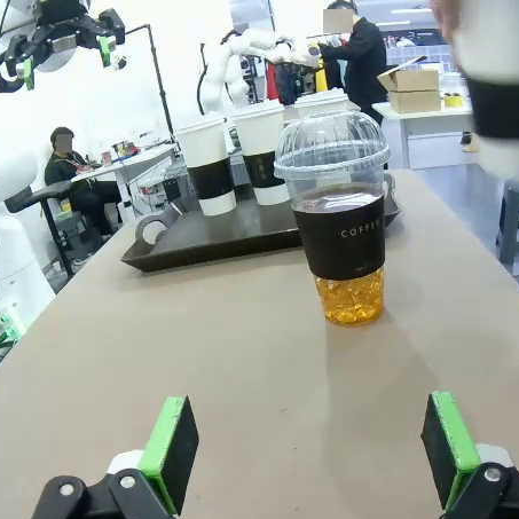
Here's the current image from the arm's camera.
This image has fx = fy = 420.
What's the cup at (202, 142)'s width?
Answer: 6.7 cm
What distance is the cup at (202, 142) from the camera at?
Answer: 62.8 cm
